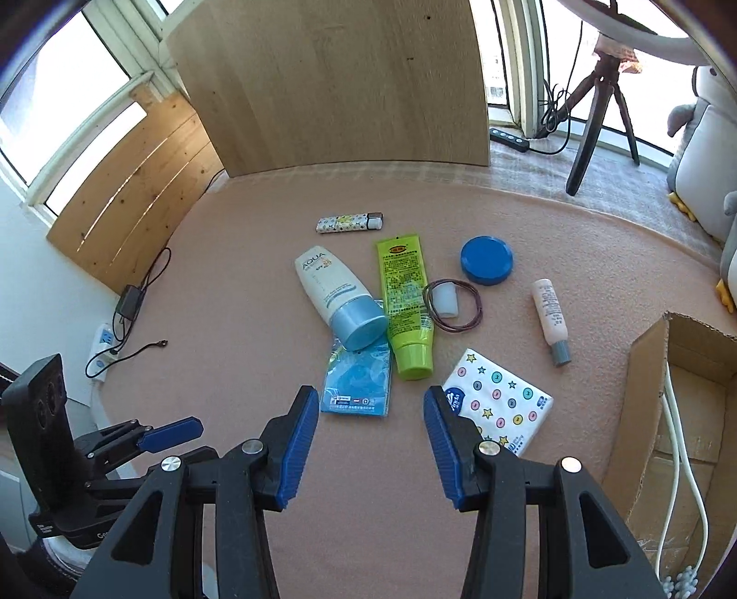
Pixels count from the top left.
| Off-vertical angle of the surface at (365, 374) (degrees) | 85 |
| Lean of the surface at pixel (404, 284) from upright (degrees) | 86 |
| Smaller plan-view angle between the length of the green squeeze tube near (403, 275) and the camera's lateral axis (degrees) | 86 |
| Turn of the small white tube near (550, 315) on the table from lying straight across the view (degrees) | 86 |
